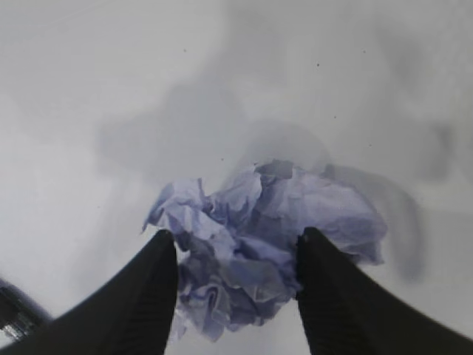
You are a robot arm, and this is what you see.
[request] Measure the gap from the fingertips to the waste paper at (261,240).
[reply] 0.012 metres
